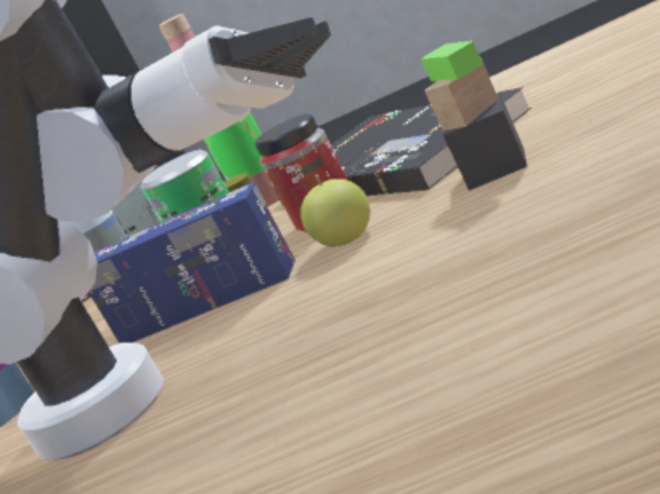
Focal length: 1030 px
Operator: I want the one farther from the camera, pixel (110, 159) or the jar seen at (297, 162).
Robot: The jar seen at (297, 162).
Operator: I want the one farther from the camera, pixel (346, 154) or the block seen at (461, 98).
Robot: Pixel (346, 154).
Operator: I want the one farther from the camera, pixel (224, 85) or pixel (126, 220).
Robot: Pixel (126, 220).
